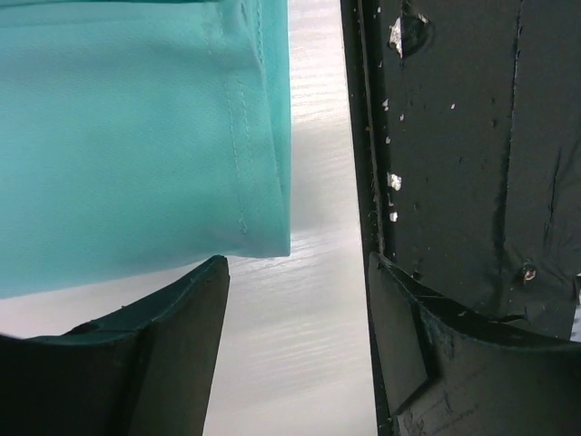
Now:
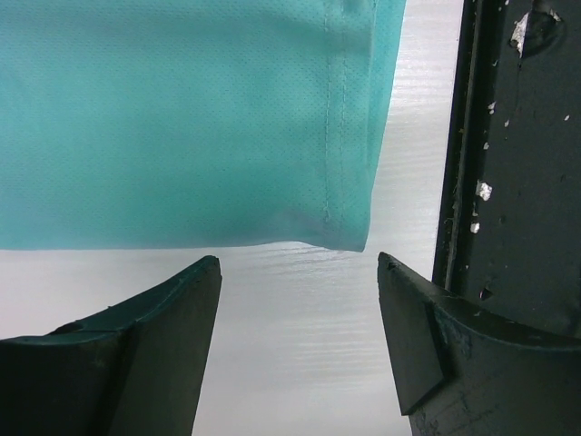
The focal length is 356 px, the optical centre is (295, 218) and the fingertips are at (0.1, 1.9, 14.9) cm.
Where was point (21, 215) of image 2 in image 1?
out of view
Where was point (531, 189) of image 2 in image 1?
[436, 174]
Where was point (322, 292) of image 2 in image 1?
[263, 300]
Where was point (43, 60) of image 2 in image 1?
out of view
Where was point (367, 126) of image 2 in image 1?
[272, 137]
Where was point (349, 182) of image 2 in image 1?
[261, 191]
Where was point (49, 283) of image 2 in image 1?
out of view
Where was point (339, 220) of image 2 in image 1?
[256, 229]
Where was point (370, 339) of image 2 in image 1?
[317, 338]
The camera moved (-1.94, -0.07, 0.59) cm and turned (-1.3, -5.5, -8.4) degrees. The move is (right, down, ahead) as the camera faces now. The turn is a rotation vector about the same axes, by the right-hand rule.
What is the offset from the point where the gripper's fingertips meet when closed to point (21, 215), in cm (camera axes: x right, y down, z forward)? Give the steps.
Match in image 1: out of view, so can't triangulate
Estimated depth ≈ 16.1 cm
Right of the camera ≈ -12.6 cm
Down from the camera ≈ -0.1 cm
From the fingertips = (right, down, depth) − fingertips = (-12.6, -0.1, 16.1) − (0.1, 1.9, 14.9) = (-12.7, -2.0, 1.2) cm
Would closing now pinch that exact spot? no
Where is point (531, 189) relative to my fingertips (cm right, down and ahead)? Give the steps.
Match in image 1: (436, 174)
Lens distortion: small
Corrected for the turn = (436, 174) rotated by (1.3, 5.5, 8.4) degrees = (483, 188)
Parallax in x = 483 − 531 = -48 px
Pixels from centre = 483 − 295 = 188 px
Depth = (focal length × move right − pixels from centre × move ahead) ÷ parallax = (356 × (-1.94) − 188 × 0.59) ÷ (-48) = (-690.64 − 110.92) ÷ (-48) = -801.56 ÷ (-48) = 16.7 cm
Right of the camera = (x − centre x) × depth ÷ focal length = (531 − 295) × 16.7 ÷ 356 = 11.1 cm
Down from the camera = (y − centre y) × depth ÷ focal length = (189 − 218) × 16.7 ÷ 356 = -1.4 cm
From the fingertips = (right, down, depth) − fingertips = (11.1, -1.4, 16.7) − (0.1, 1.9, 14.9) = (11.0, -3.3, 1.8) cm
Would closing now pinch that exact spot? no
